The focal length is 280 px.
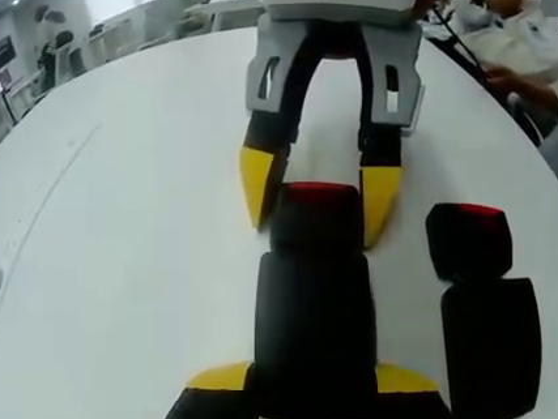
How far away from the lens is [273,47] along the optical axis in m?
0.149

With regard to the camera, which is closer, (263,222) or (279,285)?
(279,285)

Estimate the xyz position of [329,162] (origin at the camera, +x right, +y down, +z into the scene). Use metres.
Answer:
(0.038, -0.036, 0.209)

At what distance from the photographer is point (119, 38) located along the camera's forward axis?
7.545ft

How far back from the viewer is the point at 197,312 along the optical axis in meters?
0.138

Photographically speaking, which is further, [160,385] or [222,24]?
[222,24]

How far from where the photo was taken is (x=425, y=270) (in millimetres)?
143

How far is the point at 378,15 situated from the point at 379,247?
134mm

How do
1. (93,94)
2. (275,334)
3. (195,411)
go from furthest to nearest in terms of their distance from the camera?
(93,94), (275,334), (195,411)

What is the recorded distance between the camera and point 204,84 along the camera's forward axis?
335mm

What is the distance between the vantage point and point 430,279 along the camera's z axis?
0.139 metres

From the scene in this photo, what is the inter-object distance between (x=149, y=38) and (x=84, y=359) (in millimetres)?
3092

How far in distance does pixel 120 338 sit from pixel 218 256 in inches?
3.08

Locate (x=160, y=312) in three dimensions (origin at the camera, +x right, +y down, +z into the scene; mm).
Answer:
(-68, 56, 139)

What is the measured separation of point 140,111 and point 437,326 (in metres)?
0.370

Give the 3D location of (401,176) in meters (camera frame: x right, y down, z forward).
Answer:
(0.092, -0.026, 0.195)

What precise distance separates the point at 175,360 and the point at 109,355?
0.045 meters

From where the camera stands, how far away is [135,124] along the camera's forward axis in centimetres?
28.4

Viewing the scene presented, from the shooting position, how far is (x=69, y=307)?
14.1 cm

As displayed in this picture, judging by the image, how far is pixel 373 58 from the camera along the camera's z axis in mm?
131

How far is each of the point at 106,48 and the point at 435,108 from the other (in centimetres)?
346.5

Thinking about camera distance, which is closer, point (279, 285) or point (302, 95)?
point (279, 285)

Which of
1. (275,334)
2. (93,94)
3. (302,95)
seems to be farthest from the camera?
(93,94)
